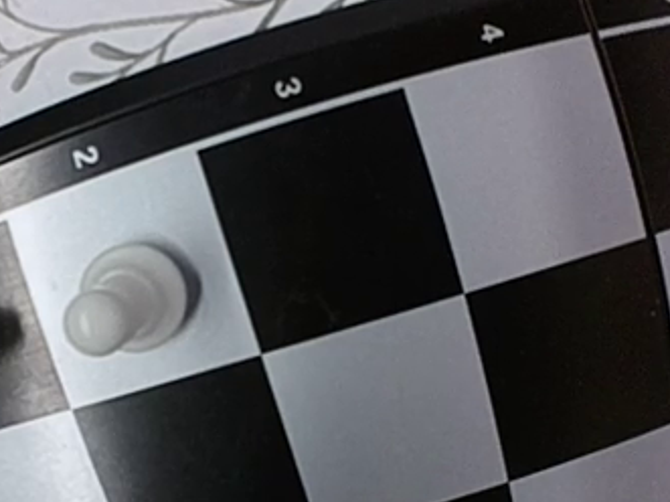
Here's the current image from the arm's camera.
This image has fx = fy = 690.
Q: Camera distance of the spot at pixel x=81, y=308?
A: Approximately 77 millimeters.
Q: Estimate, in the real 3D scene, the distance from the spot at pixel x=231, y=132 to the spot at pixel x=81, y=308.
A: Approximately 35 millimeters.
Q: How far away does the spot at pixel x=231, y=132 sit from the point where this was shot?
A: Approximately 99 millimeters.
Q: How far back from the lens is the spot at pixel x=215, y=298?
A: Approximately 100 millimeters.
Q: At what distance from the camera does the spot at pixel x=160, y=500 appear?
A: Approximately 102 millimeters.
Q: depth of the spot at pixel x=278, y=371
A: Approximately 101 millimeters.
Q: How far away does the spot at pixel x=29, y=75 sit from the point where this was shot?
A: Approximately 112 millimeters.
